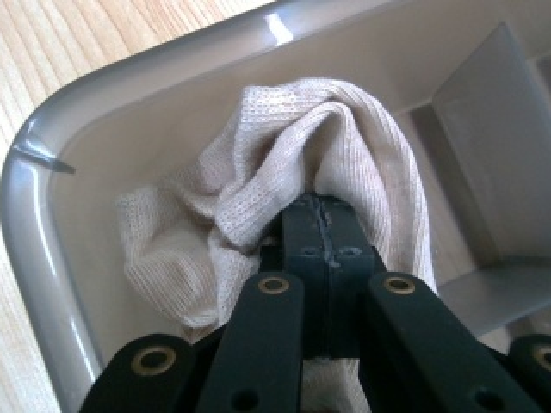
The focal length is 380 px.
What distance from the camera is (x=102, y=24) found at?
15.3 cm

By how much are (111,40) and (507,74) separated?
0.14m

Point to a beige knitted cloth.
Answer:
[204,224]

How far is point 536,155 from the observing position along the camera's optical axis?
4.27 inches

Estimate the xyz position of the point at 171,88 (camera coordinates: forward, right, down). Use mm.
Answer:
(70, -19, -22)

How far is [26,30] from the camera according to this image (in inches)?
5.99

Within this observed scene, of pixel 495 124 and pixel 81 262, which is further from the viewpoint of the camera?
pixel 495 124

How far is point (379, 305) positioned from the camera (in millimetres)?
66

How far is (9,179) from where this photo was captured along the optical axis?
0.215ft

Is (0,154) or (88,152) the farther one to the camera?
(0,154)

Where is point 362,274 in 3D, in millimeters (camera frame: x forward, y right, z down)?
(78, 18, 14)

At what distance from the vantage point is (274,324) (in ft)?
0.20

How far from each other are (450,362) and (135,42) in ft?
0.52

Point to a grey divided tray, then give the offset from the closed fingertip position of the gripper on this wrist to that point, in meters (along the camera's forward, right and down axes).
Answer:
(30, 214), offset (-0.047, -0.054, -0.005)

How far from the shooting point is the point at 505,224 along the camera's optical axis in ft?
0.44

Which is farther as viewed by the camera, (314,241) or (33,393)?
(33,393)

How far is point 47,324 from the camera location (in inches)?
2.52

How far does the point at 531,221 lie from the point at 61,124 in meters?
0.13
